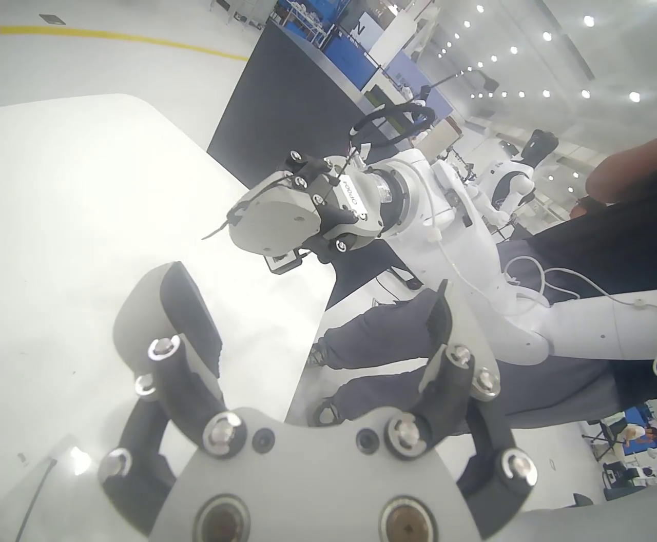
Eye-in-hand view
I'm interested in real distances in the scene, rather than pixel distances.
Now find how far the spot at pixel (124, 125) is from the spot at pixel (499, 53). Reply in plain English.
Around 723.8 cm.
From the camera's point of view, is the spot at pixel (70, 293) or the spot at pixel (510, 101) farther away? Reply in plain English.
I think the spot at pixel (510, 101).
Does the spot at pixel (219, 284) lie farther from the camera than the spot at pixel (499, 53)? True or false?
False
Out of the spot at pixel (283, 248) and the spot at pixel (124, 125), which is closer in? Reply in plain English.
The spot at pixel (283, 248) is nearer.
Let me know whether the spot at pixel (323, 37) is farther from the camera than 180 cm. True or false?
True
